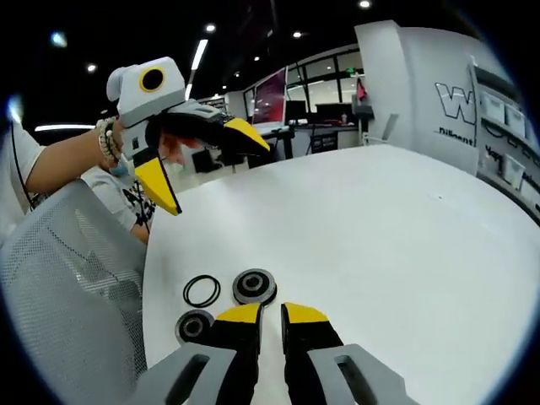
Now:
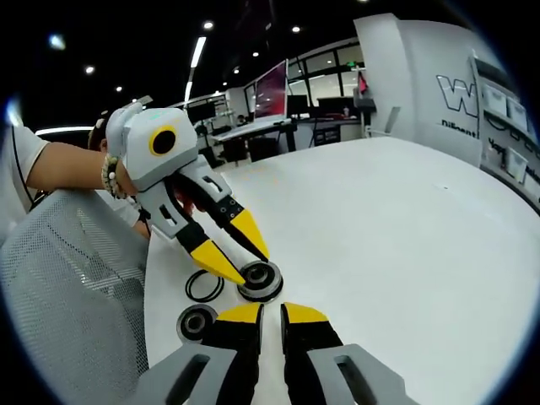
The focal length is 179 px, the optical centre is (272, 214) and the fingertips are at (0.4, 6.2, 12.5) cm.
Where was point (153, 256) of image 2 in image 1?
[151, 260]
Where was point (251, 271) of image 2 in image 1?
[247, 278]
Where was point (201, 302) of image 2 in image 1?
[198, 307]
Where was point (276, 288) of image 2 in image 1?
[270, 295]
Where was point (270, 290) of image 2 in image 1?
[265, 297]
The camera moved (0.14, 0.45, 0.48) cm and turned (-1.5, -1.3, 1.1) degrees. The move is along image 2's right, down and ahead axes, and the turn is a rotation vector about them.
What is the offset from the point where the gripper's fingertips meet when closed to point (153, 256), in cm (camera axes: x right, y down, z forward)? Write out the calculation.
Match in image 1: (151, 260)
Lens distortion: too large to triangulate
Depth by eye ~ 22.5 cm
Right of the camera ~ -18.0 cm
Down from the camera ~ 6.3 cm
Offset = (right, down, depth) - fingertips = (-18.0, 6.3, 22.5) - (0.4, 6.2, 12.5) = (-18.4, 0.1, 10.0) cm
Between the fingers? no
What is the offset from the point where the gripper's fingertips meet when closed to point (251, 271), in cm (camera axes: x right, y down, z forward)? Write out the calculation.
Match in image 1: (247, 278)
Lens distortion: small
With the camera's turn undone = (247, 278) rotated by (1.5, 1.3, -1.1) degrees = (253, 273)
Parallax in x = 253 - 251 = 2 px, too small to triangulate
Depth by eye ~ 16.0 cm
Right of the camera = (x - centre x) * depth / focal length = (251 - 272) * 16.0 / 179 = -1.9 cm
Down from the camera = (y - centre y) * depth / focal length = (271 - 214) * 16.0 / 179 = 5.1 cm
Offset = (right, down, depth) - fingertips = (-1.9, 5.1, 16.0) - (0.4, 6.2, 12.5) = (-2.3, -1.1, 3.5) cm
Between the fingers? no
